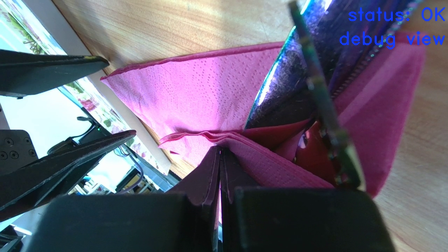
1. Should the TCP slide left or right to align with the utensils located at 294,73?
right
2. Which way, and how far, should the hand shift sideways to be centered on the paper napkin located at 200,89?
0.9 cm to the left
